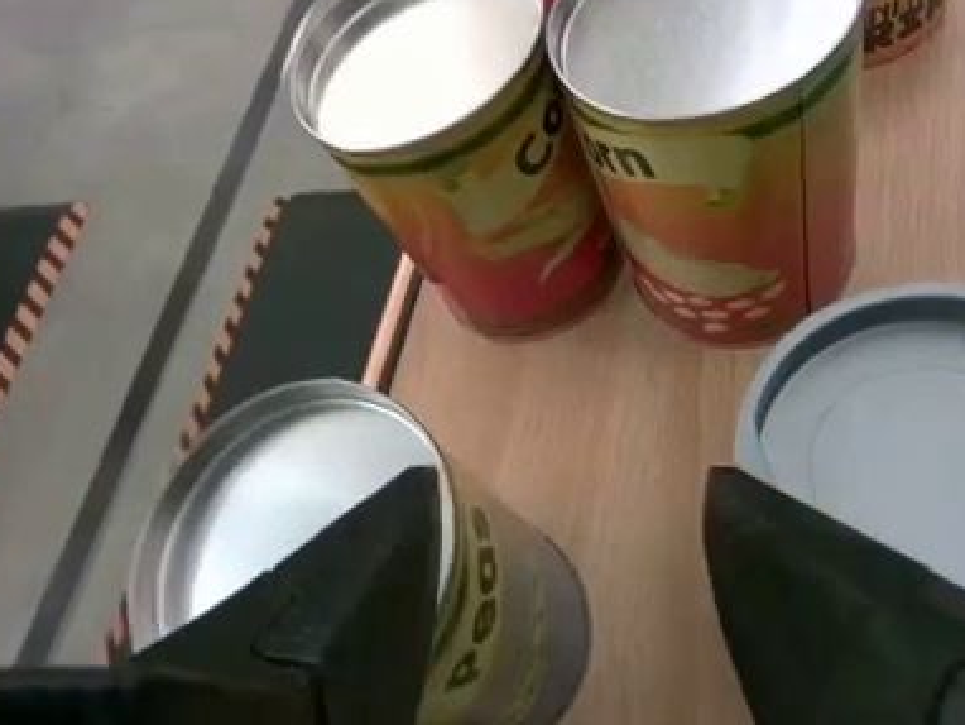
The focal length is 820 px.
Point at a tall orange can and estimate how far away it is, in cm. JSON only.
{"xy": [708, 8], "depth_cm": 17.6}
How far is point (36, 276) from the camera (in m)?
1.958
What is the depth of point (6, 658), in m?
1.494
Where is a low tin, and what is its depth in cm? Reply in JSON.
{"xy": [951, 418], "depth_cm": 14.0}
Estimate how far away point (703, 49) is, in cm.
17.0
